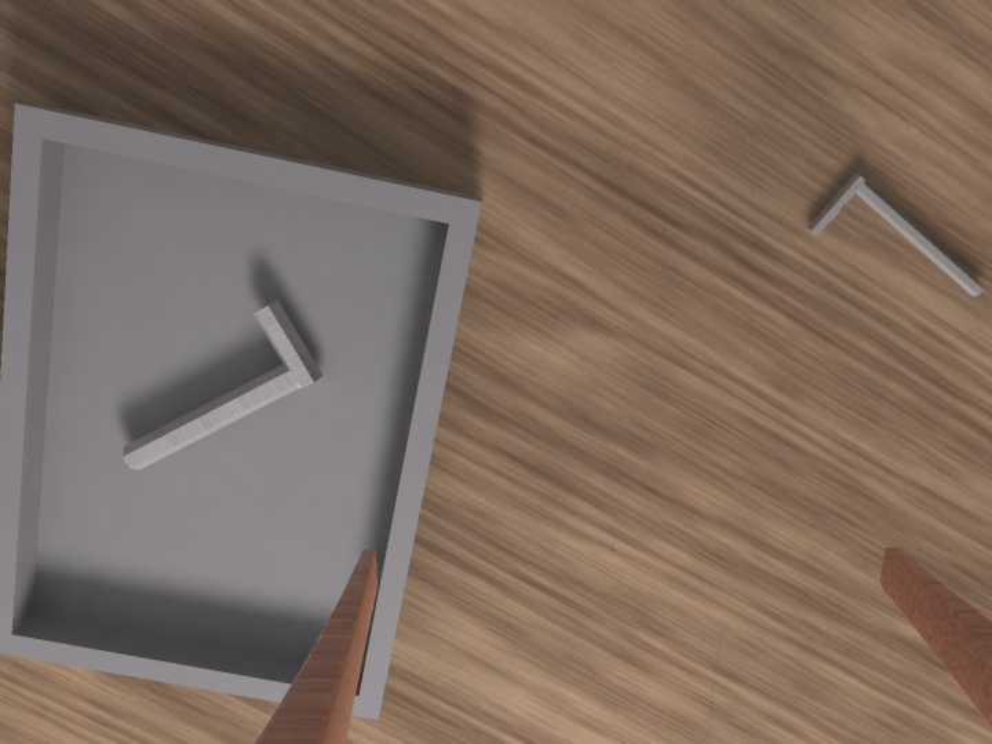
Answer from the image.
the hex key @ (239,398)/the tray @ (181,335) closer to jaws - the hex key
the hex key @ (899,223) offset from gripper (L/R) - 9.1 centimeters to the right
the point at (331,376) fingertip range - 12.3 centimeters
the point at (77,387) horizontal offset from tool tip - 15.2 centimeters to the left
